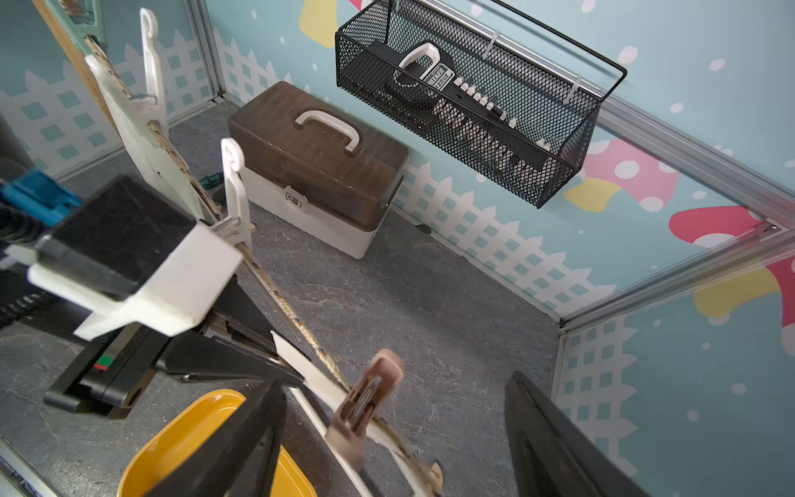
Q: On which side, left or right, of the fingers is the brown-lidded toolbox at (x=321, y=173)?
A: left
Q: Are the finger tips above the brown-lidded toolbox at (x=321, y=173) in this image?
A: no
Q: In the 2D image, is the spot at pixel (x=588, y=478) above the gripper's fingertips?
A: no
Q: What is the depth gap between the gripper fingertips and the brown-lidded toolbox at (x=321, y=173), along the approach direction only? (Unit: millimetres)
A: 426
